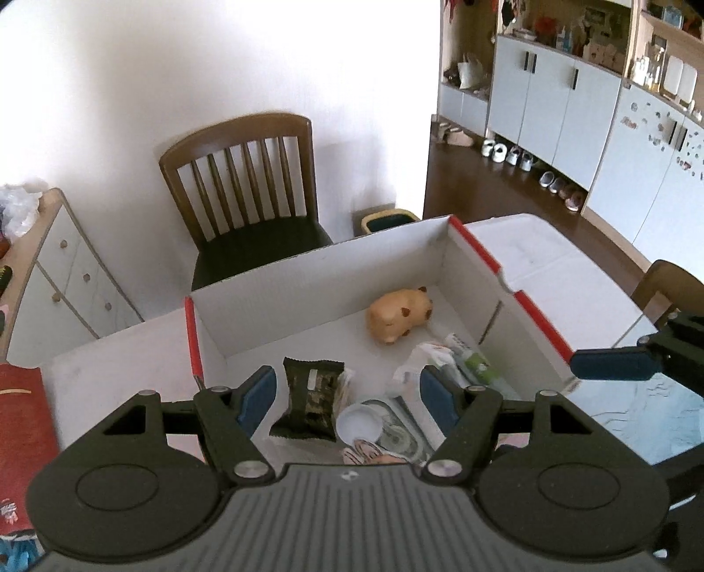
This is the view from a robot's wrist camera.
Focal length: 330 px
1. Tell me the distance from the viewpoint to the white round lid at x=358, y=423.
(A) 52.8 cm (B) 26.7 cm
B
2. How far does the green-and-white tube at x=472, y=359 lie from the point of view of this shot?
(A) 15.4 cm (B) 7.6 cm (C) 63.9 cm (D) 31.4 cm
D
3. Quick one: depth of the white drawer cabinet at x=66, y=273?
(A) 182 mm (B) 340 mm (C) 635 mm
C
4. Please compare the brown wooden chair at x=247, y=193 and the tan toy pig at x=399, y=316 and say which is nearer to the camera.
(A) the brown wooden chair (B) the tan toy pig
B
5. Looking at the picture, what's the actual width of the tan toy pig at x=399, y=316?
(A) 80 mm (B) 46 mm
B
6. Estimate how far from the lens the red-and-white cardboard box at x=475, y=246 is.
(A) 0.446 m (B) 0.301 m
B
